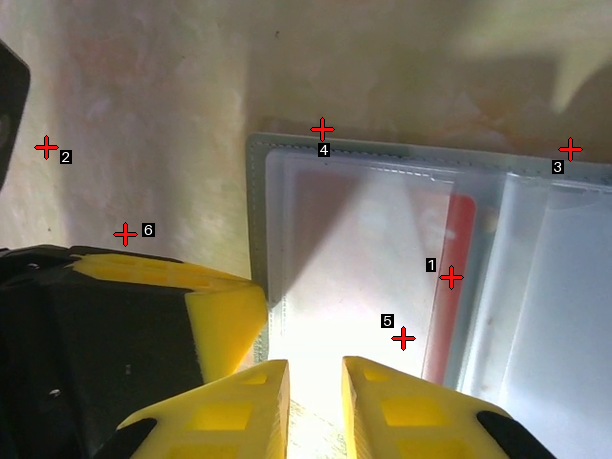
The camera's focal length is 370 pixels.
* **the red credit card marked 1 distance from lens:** 10 cm
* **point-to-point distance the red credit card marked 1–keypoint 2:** 28 cm
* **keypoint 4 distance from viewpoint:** 12 cm
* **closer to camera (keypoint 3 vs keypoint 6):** keypoint 3
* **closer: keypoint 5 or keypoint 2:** keypoint 5
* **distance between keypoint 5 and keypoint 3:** 7 cm
